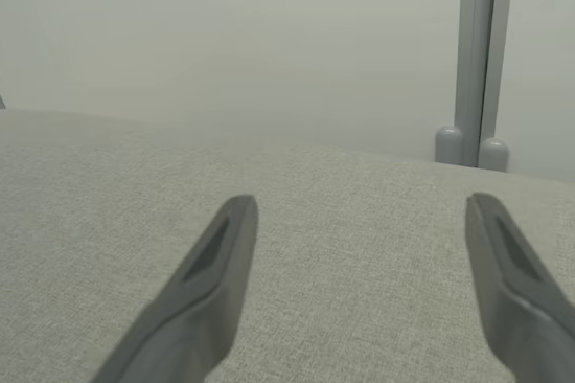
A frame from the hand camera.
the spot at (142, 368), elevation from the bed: 14.8 cm.
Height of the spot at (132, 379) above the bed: 14.8 cm.
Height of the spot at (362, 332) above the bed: 0.0 cm.
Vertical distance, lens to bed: 20.3 cm.
